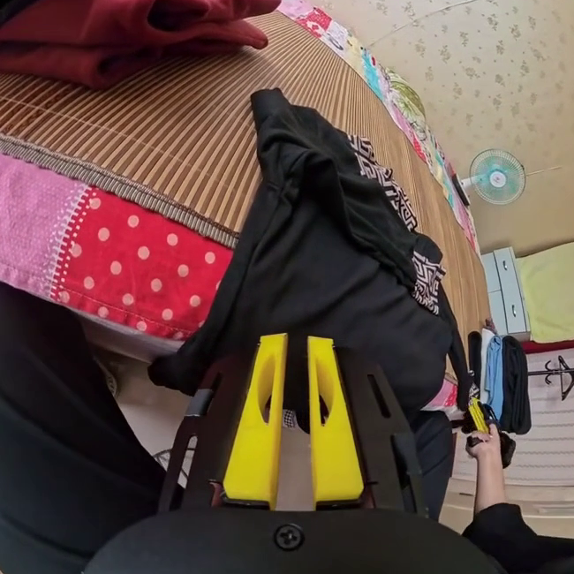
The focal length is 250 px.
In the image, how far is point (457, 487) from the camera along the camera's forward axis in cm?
198.9

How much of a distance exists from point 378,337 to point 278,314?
0.174 meters

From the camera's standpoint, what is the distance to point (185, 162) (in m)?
0.214

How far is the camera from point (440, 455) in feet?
1.472

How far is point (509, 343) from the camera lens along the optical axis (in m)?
0.734

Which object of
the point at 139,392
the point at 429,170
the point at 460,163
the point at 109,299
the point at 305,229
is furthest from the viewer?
the point at 460,163

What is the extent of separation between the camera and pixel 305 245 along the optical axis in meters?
0.272

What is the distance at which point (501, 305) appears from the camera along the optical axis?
6.827 ft

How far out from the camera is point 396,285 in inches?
15.69

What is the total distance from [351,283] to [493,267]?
10.006 ft

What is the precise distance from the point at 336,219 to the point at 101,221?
9.91 inches

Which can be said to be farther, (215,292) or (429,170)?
(429,170)

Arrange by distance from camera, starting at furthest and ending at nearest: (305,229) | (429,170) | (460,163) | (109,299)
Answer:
(460,163) → (429,170) → (305,229) → (109,299)

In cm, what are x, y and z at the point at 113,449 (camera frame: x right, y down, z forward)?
(-14.2, 11.9, 14.0)

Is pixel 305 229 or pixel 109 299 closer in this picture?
pixel 109 299

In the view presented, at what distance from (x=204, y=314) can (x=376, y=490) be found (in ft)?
0.620

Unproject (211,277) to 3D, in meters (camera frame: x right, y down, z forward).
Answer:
(-0.064, -0.009, 0.208)

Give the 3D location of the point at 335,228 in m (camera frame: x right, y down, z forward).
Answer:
(0.060, -0.076, 0.316)

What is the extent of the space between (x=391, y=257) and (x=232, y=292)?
0.946ft

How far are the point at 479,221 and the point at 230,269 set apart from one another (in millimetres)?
2945

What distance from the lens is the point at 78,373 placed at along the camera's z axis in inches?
6.55

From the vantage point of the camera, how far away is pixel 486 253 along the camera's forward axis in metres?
2.487

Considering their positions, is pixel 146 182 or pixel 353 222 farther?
pixel 353 222
